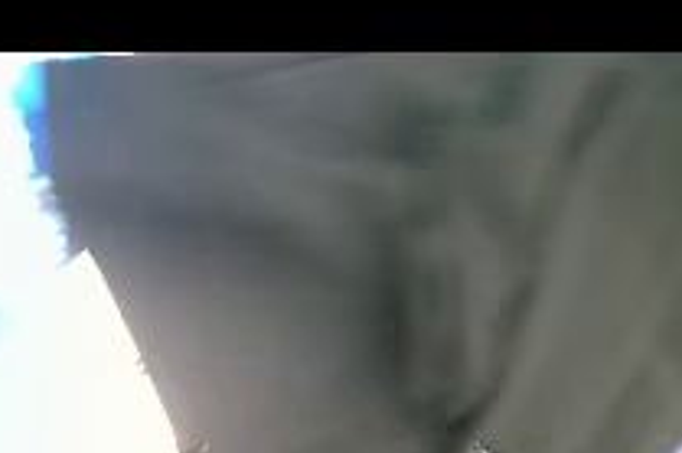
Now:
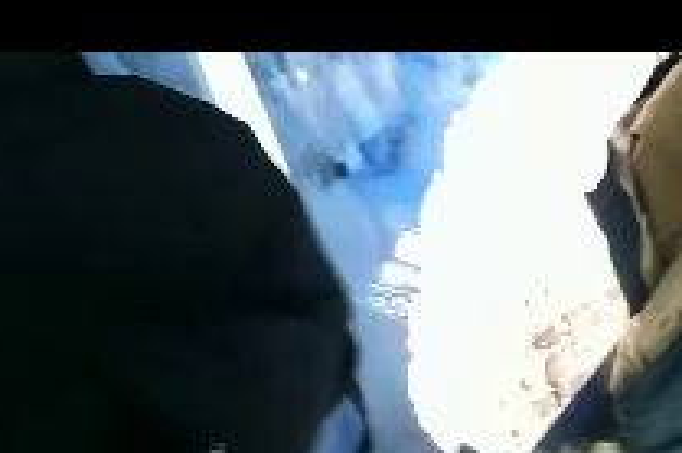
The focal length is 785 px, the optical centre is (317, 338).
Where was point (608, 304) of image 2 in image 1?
out of view
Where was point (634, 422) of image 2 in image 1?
out of view
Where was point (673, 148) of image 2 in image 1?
out of view
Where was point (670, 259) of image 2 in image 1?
out of view
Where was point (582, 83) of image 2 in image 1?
out of view
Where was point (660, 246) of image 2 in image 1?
out of view
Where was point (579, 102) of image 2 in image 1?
out of view
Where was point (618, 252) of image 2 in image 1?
out of view
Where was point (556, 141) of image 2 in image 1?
out of view
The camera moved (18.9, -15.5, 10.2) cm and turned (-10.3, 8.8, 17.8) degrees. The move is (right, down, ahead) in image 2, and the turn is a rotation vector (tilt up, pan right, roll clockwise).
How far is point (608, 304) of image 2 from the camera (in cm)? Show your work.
In image 1: out of view, so can't triangulate
Depth ≈ 61.6 cm
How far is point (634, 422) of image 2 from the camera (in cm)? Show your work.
In image 1: out of view, so can't triangulate
Depth ≈ 61.8 cm
